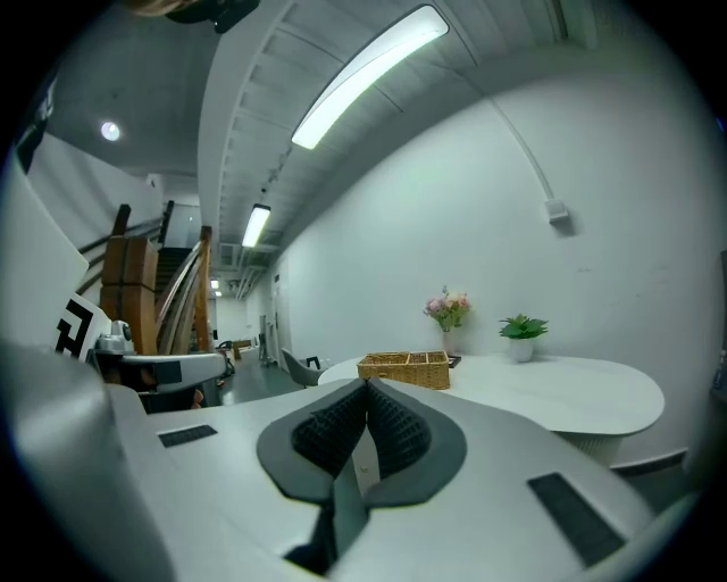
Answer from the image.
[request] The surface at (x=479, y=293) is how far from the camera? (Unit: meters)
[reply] Looking through the camera, the surface at (x=479, y=293) is about 0.78 meters away.
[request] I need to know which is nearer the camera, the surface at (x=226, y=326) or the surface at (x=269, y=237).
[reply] Weighing the surface at (x=226, y=326) against the surface at (x=269, y=237) for camera distance, the nearer is the surface at (x=269, y=237).
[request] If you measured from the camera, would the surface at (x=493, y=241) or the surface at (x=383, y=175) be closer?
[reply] From the camera's viewpoint, the closer of the surface at (x=493, y=241) and the surface at (x=383, y=175) is the surface at (x=493, y=241).
